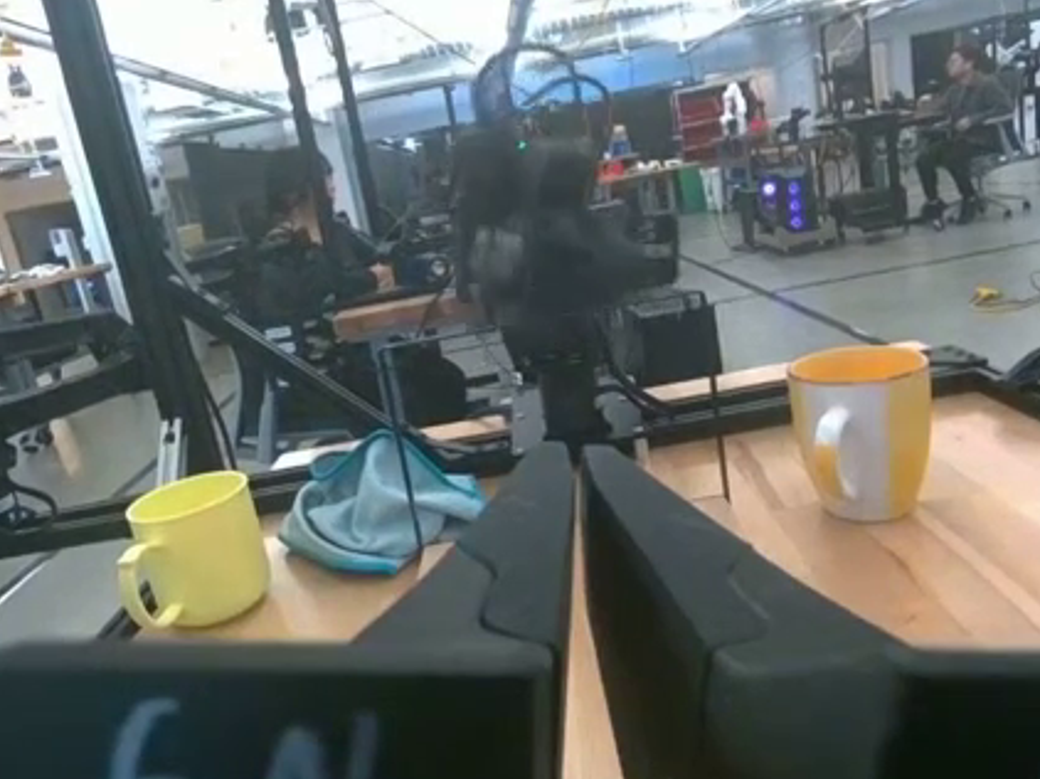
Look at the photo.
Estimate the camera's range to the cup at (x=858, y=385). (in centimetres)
Depth: 51.0 cm.
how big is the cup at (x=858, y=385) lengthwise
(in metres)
Around 0.122 m, longest side.
